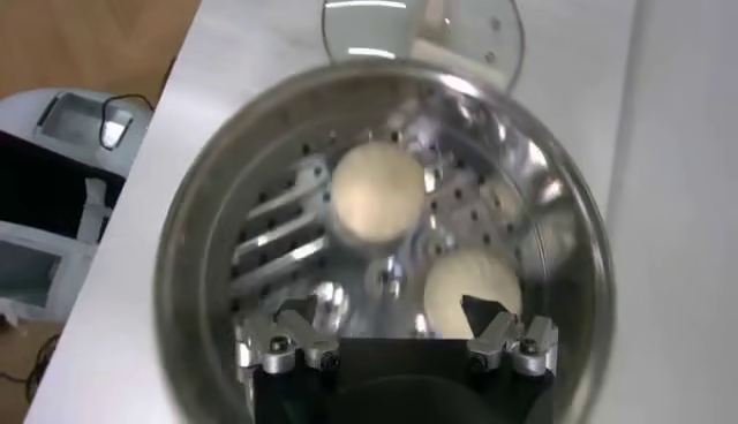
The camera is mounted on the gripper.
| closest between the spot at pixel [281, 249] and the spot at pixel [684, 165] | The spot at pixel [281, 249]. |
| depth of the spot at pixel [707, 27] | 0.587 metres. |
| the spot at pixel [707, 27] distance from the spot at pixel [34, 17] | 1.701 metres. |
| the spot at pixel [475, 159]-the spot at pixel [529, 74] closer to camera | The spot at pixel [475, 159]. |
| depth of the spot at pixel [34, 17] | 1.176 metres. |
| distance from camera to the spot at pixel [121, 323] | 0.413 metres. |
